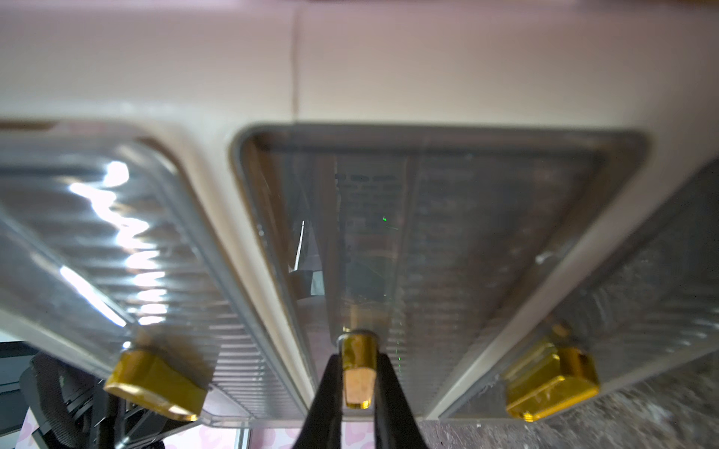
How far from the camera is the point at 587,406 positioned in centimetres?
14.8

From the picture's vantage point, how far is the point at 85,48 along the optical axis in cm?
3.7

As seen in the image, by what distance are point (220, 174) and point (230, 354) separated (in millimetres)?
79

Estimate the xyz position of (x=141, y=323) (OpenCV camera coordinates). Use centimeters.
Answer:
(-6.8, 2.9, 8.0)

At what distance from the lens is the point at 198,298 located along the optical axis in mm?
70

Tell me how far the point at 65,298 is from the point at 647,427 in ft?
0.762

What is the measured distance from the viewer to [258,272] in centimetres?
6.3

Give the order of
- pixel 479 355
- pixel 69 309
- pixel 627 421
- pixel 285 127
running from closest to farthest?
pixel 285 127, pixel 69 309, pixel 479 355, pixel 627 421

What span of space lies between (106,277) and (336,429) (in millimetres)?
68

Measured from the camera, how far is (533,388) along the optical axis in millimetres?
98

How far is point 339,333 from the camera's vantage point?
0.085m

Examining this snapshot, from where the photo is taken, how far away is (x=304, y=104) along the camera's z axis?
0.129ft

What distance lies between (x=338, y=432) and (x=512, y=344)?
6.4 cm

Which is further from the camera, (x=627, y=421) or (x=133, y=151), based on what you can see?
(x=627, y=421)

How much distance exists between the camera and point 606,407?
5.39 inches

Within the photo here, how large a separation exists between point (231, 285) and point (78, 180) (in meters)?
0.035

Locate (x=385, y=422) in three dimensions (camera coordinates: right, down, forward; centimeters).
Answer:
(0.7, 4.7, 6.5)

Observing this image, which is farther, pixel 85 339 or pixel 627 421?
pixel 627 421

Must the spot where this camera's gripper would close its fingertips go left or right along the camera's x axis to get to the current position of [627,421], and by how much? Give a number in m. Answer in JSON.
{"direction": "right", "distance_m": 0.136}

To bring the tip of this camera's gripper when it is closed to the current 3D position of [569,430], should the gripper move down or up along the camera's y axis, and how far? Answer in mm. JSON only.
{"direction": "down", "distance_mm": 71}

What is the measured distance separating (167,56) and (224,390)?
0.453 ft

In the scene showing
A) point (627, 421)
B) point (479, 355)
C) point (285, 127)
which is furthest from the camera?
point (627, 421)

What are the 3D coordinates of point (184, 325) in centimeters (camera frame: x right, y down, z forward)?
(-5.6, 3.0, 8.1)

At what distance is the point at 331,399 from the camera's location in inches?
2.77

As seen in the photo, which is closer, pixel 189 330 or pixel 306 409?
pixel 189 330

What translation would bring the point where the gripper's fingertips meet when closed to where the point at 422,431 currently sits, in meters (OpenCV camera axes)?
(0.123, 0.308, 0.373)

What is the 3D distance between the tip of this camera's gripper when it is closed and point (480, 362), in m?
0.048
